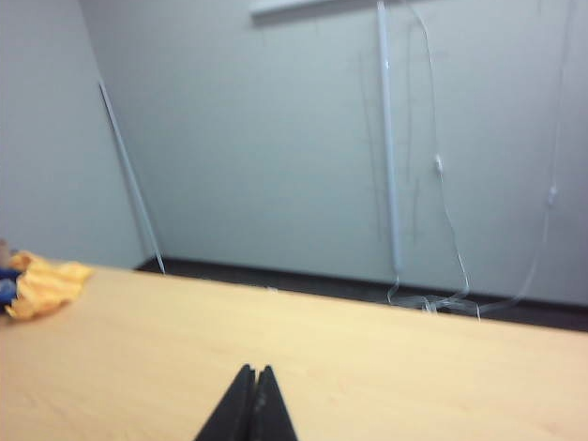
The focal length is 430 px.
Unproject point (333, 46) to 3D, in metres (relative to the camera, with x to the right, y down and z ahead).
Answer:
(0.182, -0.803, 1.967)

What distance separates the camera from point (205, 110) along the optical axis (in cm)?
242.8

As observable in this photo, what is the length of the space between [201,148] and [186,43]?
1.909 feet

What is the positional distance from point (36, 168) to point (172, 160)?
73.5 centimetres

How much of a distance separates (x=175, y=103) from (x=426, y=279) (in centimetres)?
173.4

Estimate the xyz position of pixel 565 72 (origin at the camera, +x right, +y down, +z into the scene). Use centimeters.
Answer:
(103.0, -56.2, 161.1)

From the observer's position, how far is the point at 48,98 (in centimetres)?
233.8

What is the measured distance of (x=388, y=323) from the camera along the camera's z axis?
2.389 ft

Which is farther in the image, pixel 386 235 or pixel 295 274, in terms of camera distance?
pixel 295 274

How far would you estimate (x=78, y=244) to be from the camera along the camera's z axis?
101.75 inches

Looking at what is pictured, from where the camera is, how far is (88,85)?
256.5cm

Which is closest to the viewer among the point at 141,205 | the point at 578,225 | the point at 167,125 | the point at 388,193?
the point at 578,225

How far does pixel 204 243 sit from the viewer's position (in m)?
2.944

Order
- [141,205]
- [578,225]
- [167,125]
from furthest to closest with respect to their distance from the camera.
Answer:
[141,205] > [167,125] > [578,225]

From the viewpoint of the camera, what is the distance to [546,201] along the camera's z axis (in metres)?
1.848

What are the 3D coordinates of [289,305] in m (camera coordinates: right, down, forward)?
(-0.009, 0.165, 0.827)

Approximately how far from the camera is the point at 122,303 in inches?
36.92

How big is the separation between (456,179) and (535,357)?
1.495m

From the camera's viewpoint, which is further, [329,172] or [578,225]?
[329,172]

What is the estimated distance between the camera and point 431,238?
7.146ft

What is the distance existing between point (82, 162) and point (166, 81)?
706mm

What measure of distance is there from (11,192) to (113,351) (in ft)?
6.041

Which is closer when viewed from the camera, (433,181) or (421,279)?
(433,181)
